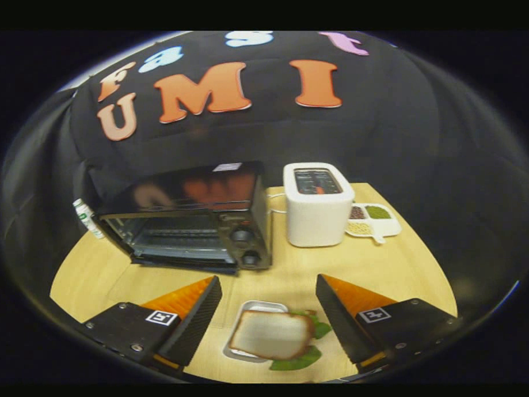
**ok so the black toaster oven at (201, 235) and the white pop-up toaster at (318, 191), which one is further away from the camera in this shot**
the black toaster oven

**Set the gripper width for the white pop-up toaster at (318, 191): how wide is it?**
0.120 metres

**Camera-to-small metal tray at (257, 306) range?**
0.287 metres

